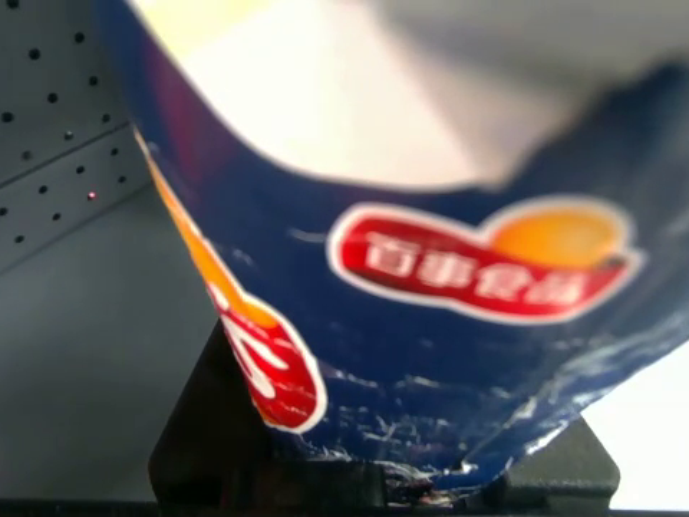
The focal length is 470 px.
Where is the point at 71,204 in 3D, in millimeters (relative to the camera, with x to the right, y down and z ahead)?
(-175, -34, 291)

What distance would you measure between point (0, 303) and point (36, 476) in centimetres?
10.7

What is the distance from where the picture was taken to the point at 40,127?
0.814ft

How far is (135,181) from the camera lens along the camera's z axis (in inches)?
12.85

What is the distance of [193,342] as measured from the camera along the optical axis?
0.27 meters

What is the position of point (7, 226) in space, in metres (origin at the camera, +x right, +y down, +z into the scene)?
(-0.196, -0.019, 0.262)

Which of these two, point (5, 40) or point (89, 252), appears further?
point (89, 252)

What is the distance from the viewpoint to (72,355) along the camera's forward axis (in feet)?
0.83

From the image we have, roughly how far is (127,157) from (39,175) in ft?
0.19

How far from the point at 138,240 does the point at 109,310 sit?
5.6 cm

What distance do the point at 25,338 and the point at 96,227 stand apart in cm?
8.8

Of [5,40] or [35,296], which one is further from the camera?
[35,296]

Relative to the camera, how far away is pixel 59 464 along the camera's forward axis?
219 millimetres

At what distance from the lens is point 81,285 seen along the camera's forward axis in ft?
0.93

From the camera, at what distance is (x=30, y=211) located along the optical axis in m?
0.27

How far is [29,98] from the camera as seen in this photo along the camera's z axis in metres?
0.23

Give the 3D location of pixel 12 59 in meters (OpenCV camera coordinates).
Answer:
(-0.161, -0.096, 0.219)

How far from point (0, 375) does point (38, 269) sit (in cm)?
7.1

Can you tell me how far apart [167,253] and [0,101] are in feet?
0.41

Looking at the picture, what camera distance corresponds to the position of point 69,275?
0.28 meters
